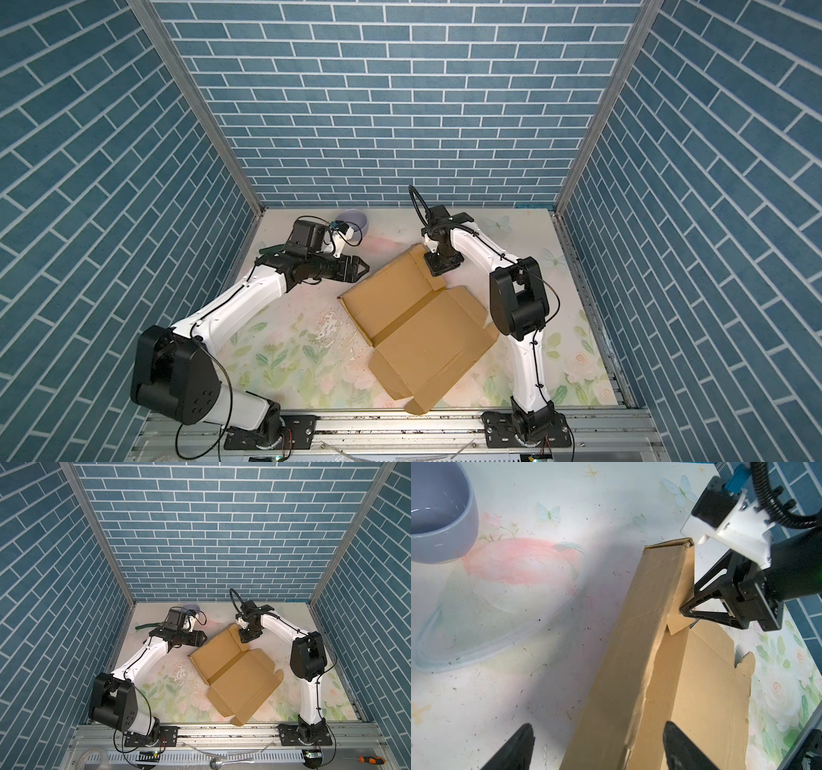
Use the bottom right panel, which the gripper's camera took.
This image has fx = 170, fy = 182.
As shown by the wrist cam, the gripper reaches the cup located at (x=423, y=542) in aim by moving up.
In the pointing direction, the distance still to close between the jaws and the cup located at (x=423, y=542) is 12.4 cm.
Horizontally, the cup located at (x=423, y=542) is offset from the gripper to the left.
